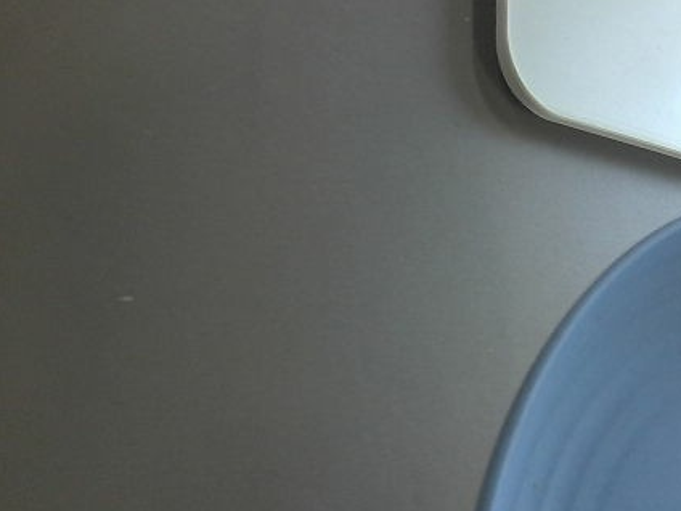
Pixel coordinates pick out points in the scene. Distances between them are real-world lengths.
> dist the spot at [23, 153] to the spot at [219, 458]? Use a full sentence.
Taking depth into account, the spot at [23, 153] and the spot at [219, 458] are 4.7 inches apart.
> what is distance of the spot at [445, 365] to the camera
Use a full sentence.
The range from the camera to the spot at [445, 365] is 12.5 inches.
> Depth to the spot at [42, 121], please. Use a full sentence.
The distance between the lens and the spot at [42, 121] is 10.0 inches.
> depth of the spot at [460, 283]
Use a full sentence.
The camera is separated from the spot at [460, 283] by 13.0 inches.
> Distance of the spot at [45, 444] from the lens? Use a full sentence.
From where the picture was taken, the spot at [45, 444] is about 9.3 inches away.
> how far away is the spot at [23, 153] from the camera in this shot
Use a full sentence.
The spot at [23, 153] sits 9.8 inches from the camera.
